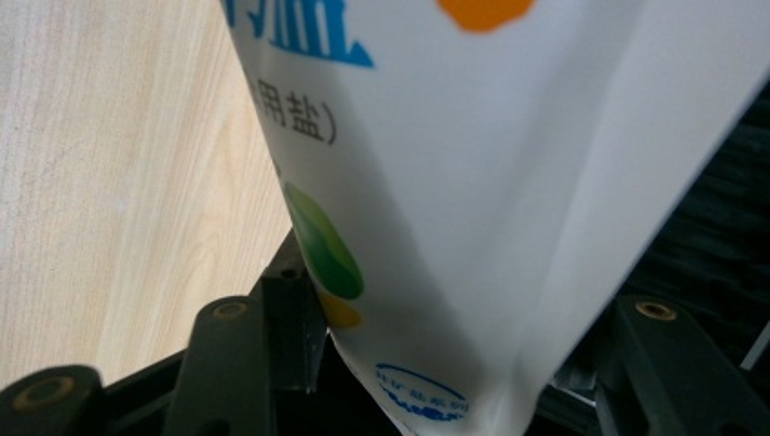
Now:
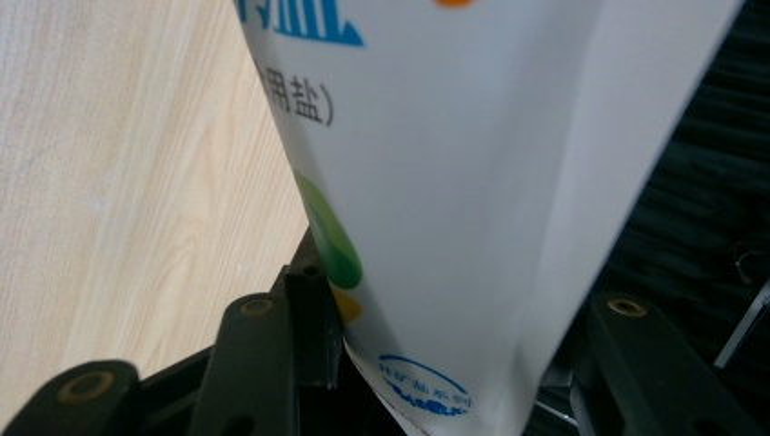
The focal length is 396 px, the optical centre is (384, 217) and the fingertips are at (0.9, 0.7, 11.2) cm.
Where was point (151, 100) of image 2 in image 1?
[168, 97]
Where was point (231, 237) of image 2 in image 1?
[253, 232]
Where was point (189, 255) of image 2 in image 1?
[213, 251]
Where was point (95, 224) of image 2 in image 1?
[119, 224]
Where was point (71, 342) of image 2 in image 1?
[104, 340]
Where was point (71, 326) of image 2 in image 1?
[102, 324]
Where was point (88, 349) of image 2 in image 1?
[120, 347]
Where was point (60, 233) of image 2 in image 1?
[87, 234]
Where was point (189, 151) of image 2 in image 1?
[208, 147]
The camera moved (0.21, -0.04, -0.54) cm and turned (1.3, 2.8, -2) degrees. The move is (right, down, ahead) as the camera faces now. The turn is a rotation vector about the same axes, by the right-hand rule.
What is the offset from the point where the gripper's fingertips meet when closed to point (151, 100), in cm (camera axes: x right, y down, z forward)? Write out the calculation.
Match in image 1: (168, 97)
Lens distortion: small
With the camera's turn undone = (168, 97) rotated by (-1.3, -2.8, 2) degrees = (148, 96)
Parallax in y = 96 - 100 = -4 px, too small to triangulate
Depth ~ 18.7 cm
Right of the camera = (x - centre x) * depth / focal length = (151 - 384) * 18.7 / 396 = -11.0 cm
Down from the camera = (y - centre y) * depth / focal length = (100 - 217) * 18.7 / 396 = -5.5 cm
From the fingertips = (right, down, depth) - fingertips = (-11.0, -5.5, 18.7) - (0.9, 0.7, 11.2) = (-11.9, -6.2, 7.5) cm
Would the fingertips close on that exact spot? no
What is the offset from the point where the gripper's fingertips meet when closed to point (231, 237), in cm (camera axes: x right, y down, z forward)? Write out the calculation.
Match in image 1: (253, 232)
Lens distortion: small
With the camera's turn undone = (253, 232) rotated by (-1.3, -2.8, 2) degrees = (230, 236)
Parallax in x = 230 - 231 = -1 px, too small to triangulate
Depth ~ 29.9 cm
Right of the camera = (x - centre x) * depth / focal length = (231 - 384) * 29.9 / 396 = -11.6 cm
Down from the camera = (y - centre y) * depth / focal length = (237 - 217) * 29.9 / 396 = 1.5 cm
From the fingertips = (right, down, depth) - fingertips = (-11.6, 1.5, 29.9) - (0.9, 0.7, 11.2) = (-12.5, 0.8, 18.7) cm
Would the fingertips close on that exact spot? no
